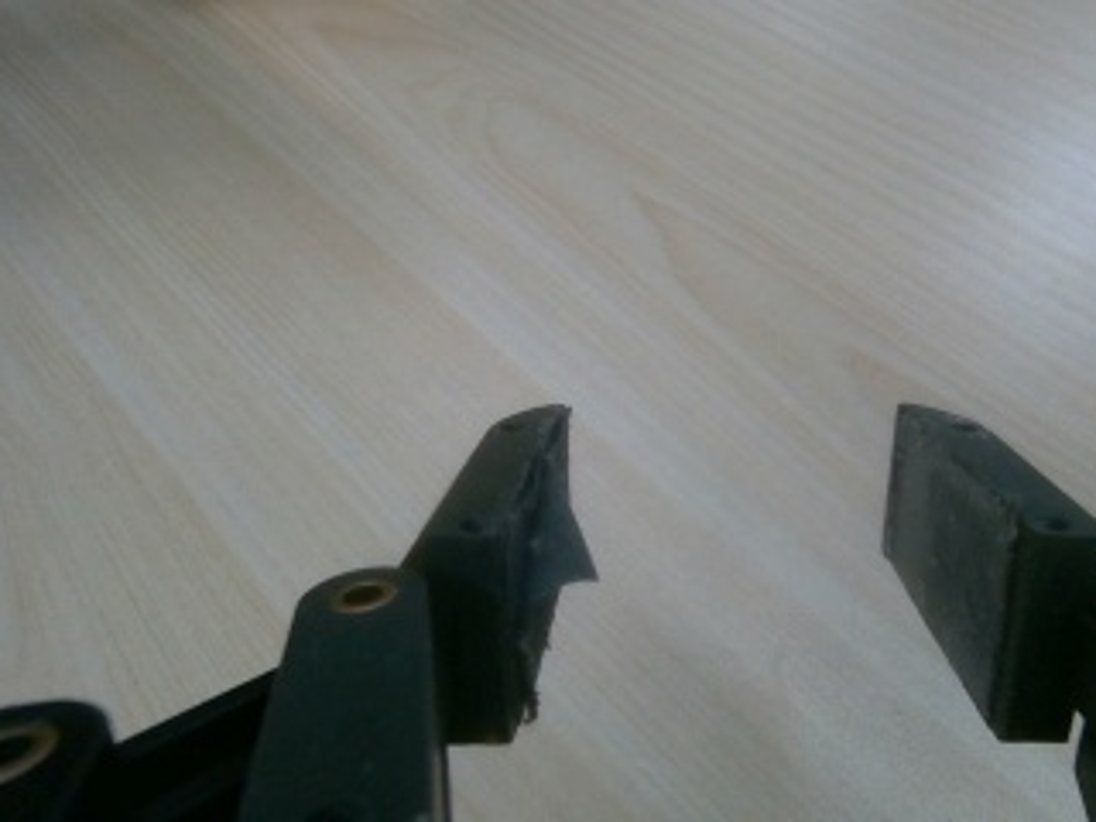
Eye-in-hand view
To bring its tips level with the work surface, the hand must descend 2.7in.
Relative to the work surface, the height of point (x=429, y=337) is 0.0in.
